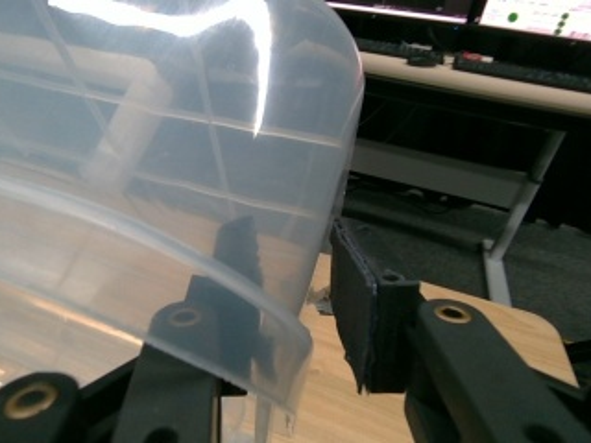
Input: How far off is the point at (556, 414) from whoever took this picture? Use m. Number only.
Output: 0.047
Input: How far off is the point at (447, 95) from whoever took this picture? Use m. Number only.
Output: 1.063
Input: How much farther off is the point at (438, 24) than the point at (24, 425)? Use m. Number only.
Output: 1.368
Input: What's the distance to the point at (543, 237) from the camera position? Use m. Number only.
Output: 2.002
Input: Depth comparison between the point at (554, 48) and the point at (484, 91): which is farther?
Output: point at (554, 48)
Input: What distance is there between the point at (24, 425) and the point at (556, 414)? Use m. Number only.
Output: 0.062
